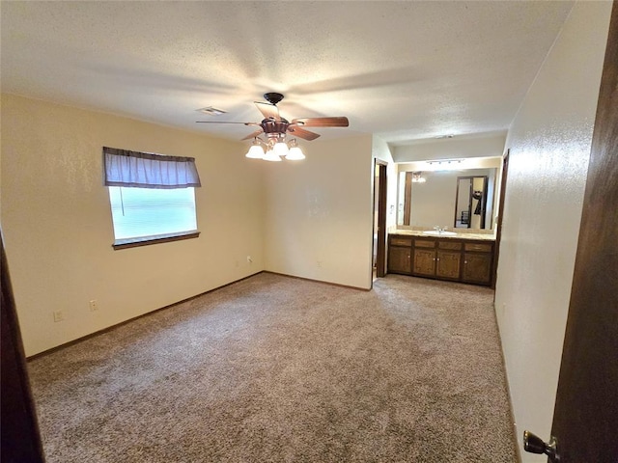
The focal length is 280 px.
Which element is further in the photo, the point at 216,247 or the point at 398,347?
the point at 216,247

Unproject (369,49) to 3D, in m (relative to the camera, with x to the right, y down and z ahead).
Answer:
(0.35, -1.05, 1.63)

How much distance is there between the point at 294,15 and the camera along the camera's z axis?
52.5 inches

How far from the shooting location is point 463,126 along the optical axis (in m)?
3.56

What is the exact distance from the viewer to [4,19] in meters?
1.35

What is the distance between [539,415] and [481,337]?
1.78m

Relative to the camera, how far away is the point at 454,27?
4.71 feet

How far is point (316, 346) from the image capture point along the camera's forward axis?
2.81 metres

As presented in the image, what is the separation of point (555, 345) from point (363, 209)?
316cm

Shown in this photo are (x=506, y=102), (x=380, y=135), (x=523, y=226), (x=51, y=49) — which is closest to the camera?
(x=51, y=49)

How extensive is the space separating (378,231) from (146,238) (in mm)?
3549

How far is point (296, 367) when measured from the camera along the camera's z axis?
249 centimetres

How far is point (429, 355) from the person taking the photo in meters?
2.63

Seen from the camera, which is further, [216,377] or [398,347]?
[398,347]

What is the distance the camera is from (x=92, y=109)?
2809 mm

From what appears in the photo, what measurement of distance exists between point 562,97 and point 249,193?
4.21 m

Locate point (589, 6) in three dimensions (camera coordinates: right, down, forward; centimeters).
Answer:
(110, -88, 110)

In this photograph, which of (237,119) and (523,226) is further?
(237,119)

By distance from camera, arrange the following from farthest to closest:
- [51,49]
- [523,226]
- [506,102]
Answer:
[506,102], [523,226], [51,49]

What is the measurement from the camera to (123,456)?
1.66 metres

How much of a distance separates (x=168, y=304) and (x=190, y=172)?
1.81 meters

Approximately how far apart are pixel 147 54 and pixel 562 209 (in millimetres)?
2327

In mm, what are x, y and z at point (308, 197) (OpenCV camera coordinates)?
(-8, -575, 4719)
